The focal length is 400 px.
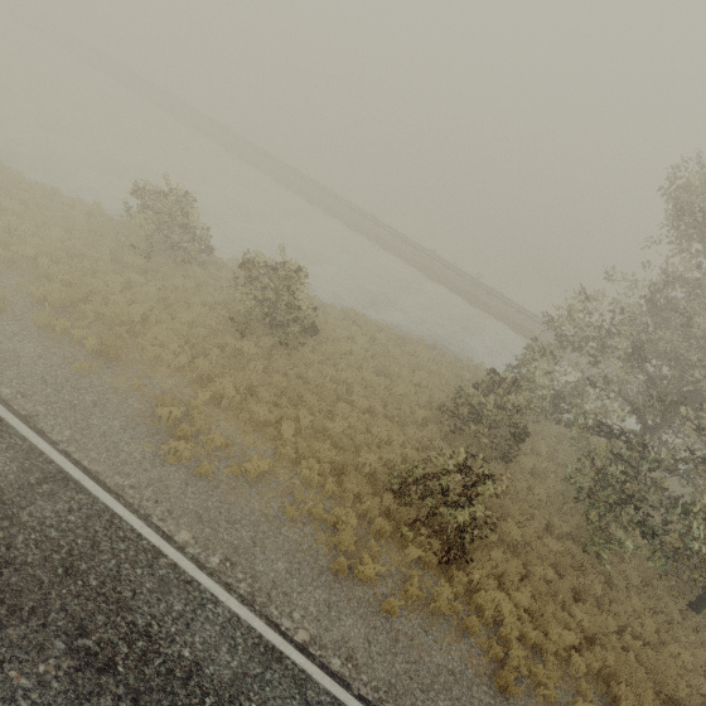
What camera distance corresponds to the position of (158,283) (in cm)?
1458

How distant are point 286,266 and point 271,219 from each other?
15.6 meters

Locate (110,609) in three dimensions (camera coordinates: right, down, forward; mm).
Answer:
(-3844, 4073, 6797)

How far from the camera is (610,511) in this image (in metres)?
10.7

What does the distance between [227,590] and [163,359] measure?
678cm

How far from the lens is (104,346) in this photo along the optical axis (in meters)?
10.9

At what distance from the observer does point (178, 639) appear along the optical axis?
270 inches

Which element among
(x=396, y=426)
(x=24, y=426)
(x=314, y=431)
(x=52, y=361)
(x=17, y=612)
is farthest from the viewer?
(x=396, y=426)

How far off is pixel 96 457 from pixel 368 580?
646cm

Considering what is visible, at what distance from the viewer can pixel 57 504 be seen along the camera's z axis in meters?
7.71

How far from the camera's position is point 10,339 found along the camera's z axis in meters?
10.4

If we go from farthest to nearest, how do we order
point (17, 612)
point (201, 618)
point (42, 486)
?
point (42, 486)
point (201, 618)
point (17, 612)

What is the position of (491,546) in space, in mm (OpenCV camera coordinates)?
(4067, 5633, 11832)

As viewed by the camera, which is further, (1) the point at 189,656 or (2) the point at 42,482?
(2) the point at 42,482

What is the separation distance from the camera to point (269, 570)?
852cm

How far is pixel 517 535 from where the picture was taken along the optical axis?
12.3 meters

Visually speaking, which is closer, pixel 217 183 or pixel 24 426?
pixel 24 426

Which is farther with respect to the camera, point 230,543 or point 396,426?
point 396,426

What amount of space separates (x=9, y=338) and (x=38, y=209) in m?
8.07

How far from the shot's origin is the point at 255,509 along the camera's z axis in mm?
9454

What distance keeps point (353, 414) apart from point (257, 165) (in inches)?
1214
